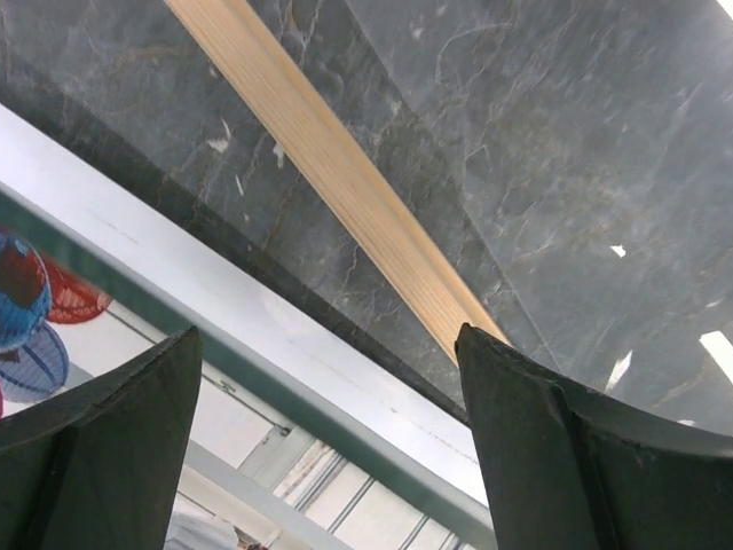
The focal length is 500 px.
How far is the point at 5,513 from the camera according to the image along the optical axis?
5.7cm

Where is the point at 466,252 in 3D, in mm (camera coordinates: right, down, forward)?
(39, -9, 200)

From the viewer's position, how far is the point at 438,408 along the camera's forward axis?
0.212 meters

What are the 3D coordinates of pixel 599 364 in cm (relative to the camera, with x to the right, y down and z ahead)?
(9.6, 3.7, 21.1)

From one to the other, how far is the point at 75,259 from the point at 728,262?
0.832 feet

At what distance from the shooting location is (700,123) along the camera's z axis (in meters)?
0.182

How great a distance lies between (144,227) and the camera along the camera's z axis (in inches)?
7.26

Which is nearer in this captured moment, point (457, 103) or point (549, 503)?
point (549, 503)

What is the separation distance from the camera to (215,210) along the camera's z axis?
0.200 m

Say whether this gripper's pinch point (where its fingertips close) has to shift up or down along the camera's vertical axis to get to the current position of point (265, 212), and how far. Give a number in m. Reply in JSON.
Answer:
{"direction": "up", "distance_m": 0.044}

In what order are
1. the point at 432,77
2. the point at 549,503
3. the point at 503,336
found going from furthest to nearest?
1. the point at 503,336
2. the point at 432,77
3. the point at 549,503

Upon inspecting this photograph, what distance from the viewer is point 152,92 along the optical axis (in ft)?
0.617

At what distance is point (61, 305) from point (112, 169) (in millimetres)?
60

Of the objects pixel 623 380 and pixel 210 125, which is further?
pixel 623 380

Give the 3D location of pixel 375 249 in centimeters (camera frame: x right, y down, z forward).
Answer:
(0.3, -1.0, 19.6)

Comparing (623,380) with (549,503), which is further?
(623,380)

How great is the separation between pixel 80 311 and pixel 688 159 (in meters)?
0.241

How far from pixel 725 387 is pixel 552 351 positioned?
72 millimetres

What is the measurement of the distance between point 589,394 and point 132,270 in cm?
16.7

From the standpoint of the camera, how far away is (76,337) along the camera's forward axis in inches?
7.90

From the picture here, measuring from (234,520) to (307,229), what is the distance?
14.5cm

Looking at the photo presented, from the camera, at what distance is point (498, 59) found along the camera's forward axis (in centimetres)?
17.9

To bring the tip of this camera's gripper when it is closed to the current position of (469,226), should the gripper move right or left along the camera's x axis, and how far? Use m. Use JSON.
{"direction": "right", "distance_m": 0.051}

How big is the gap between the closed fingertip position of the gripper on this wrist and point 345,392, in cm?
6.7

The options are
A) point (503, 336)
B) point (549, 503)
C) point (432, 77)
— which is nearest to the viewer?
point (549, 503)

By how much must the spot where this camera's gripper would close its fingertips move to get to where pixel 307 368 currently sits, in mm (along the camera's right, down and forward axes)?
(-14, 20, 57)

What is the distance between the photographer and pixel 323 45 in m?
0.180
